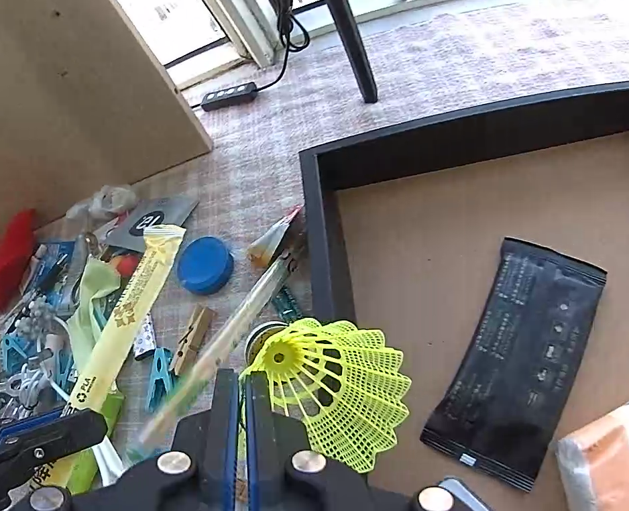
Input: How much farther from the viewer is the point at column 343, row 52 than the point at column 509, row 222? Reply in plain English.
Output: The point at column 343, row 52 is farther by 5.5 in.
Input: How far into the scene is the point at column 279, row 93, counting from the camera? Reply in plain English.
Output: 16.2 in, roughly.
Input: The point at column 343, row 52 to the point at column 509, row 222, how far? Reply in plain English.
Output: roughly 10.3 in
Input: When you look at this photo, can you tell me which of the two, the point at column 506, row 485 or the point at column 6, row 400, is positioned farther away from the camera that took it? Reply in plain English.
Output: My answer is the point at column 6, row 400.
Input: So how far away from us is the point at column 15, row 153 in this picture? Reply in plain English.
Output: Around 14.5 in.
